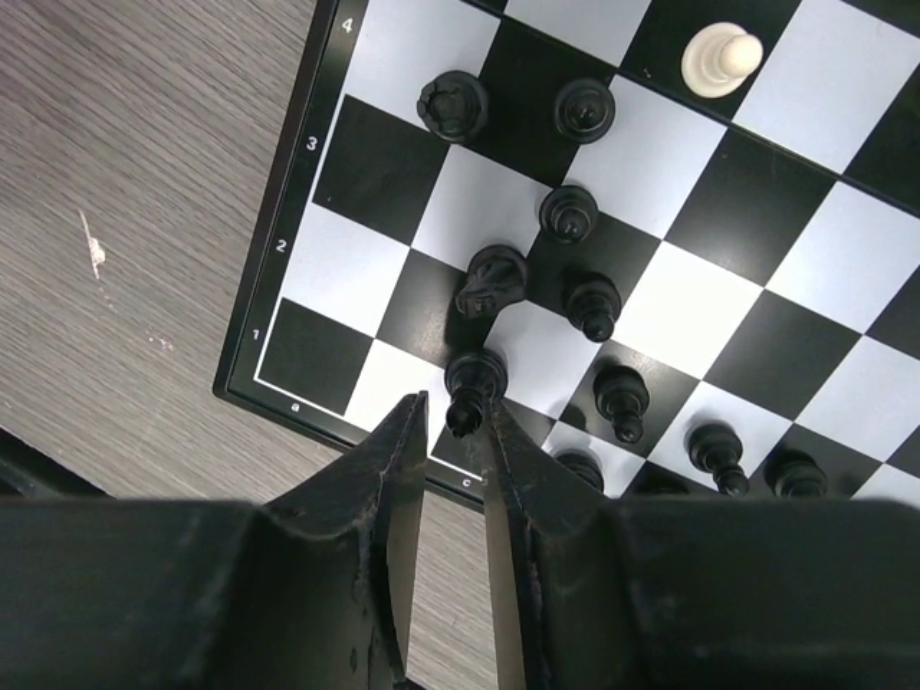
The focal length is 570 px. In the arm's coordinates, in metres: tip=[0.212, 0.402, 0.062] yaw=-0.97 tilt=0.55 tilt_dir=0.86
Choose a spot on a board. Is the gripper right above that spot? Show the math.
Board: pixel (755, 237)
Where the gripper would land: (452, 409)
Gap right in the picture ≈ 0.077 m
Gap up in the picture ≈ 0.045 m
Picture right, in the arm's axes = (cos(yaw), sin(yaw)) = (cos(-0.97), sin(-0.97)) = (0.565, -0.825)
Picture up, in the arm's axes = (-sin(yaw), cos(yaw)) = (0.825, 0.565)
Move = gap right × picture right + gap up × picture up = 0.077 × (0.565, -0.825) + 0.045 × (0.825, 0.565) = (0.081, -0.038) m
Goal = tip + move = (0.212, 0.402) + (0.081, -0.038) = (0.293, 0.364) m
Distance to move = √(0.081² + (-0.038)²) = 0.089 m
Lined up (within 0.02 m)? 0.089 ≥ 0.02, so no
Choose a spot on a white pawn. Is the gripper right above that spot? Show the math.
White pawn: pixel (723, 53)
Where the gripper would land: (452, 409)
Gap right in the picture ≈ 0.057 m
Gap up in the picture ≈ 0.086 m
Picture right, in the arm's axes = (cos(yaw), sin(yaw)) = (cos(-0.97), sin(-0.97)) = (0.565, -0.825)
Picture up, in the arm's axes = (-sin(yaw), cos(yaw)) = (0.825, 0.565)
Move = gap right × picture right + gap up × picture up = 0.057 × (0.565, -0.825) + 0.086 × (0.825, 0.565) = (0.103, 0.002) m
Goal = tip + move = (0.212, 0.402) + (0.103, 0.002) = (0.315, 0.404) m
Distance to move = √(0.103² + 0.002²) = 0.103 m
Lined up (within 0.02 m)? 0.103 ≥ 0.02, so no
